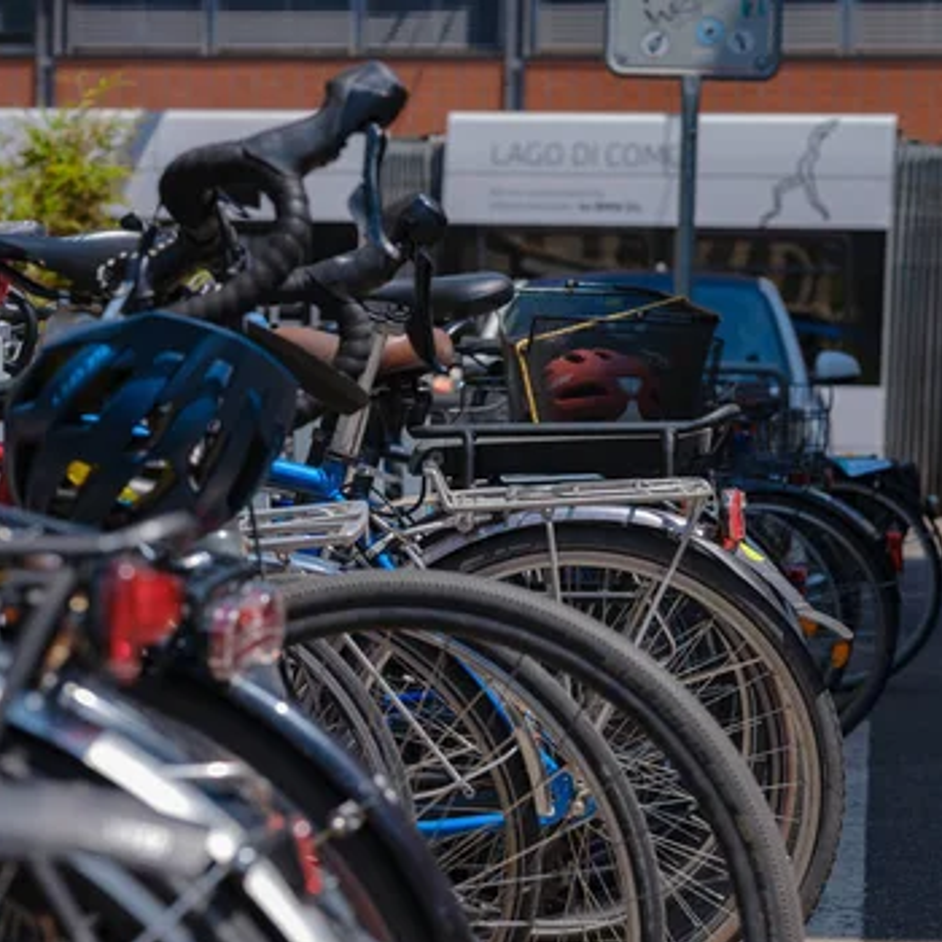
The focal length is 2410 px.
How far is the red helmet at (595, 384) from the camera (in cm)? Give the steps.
Opposite edges: (544, 384), (659, 384)
Physical size ~ 24.9 cm
Size in pixels = 659 - 544 = 115 px
Depth = focal length * physical size / size in pixels = 2410 * 24.9 / 115 = 521.8 cm
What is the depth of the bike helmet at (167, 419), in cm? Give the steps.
Opposite edges: (3, 418), (295, 416)
Physical size ~ 27.3 cm
Size in pixels = sqrt((295 - 3)**2 + (418 - 416)**2) = 292 px
Depth = focal length * physical size / size in pixels = 2410 * 27.3 / 292 = 225.3 cm
